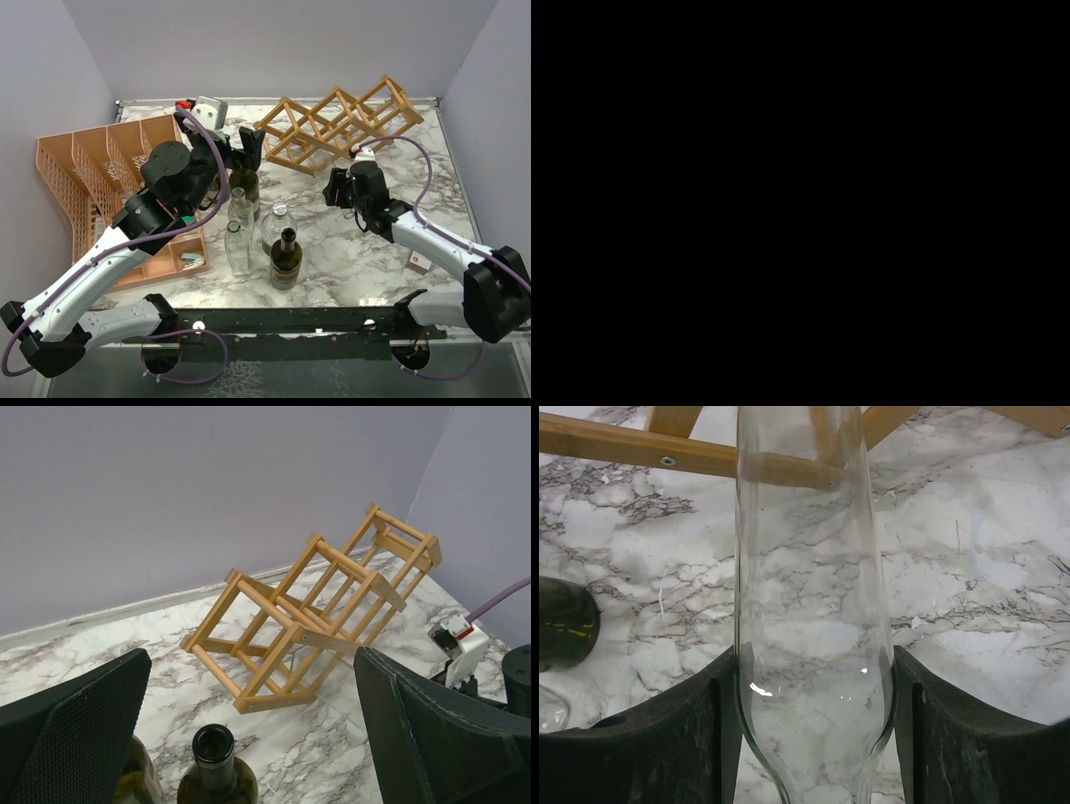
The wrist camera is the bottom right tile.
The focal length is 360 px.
[request] Given the spot at 813,705 and the spot at 548,685, return the one farther from the camera.
[reply] spot at 548,685
[request] Between the spot at 951,775 and the spot at 728,430, how much farther out is the latter? Give it in mm. Just the number.
[reply] 223
[request] The spot at 1058,488 is how far from the camera? Give it in mm. Just the number.
[reply] 218
[request] I'd like the distance from the camera to the spot at 677,476. Give it in mm. Just the number.
[reply] 297
[request] how far is it the spot at 677,476 to the spot at 728,430
Give it in mm. Just the number.
[reply] 55
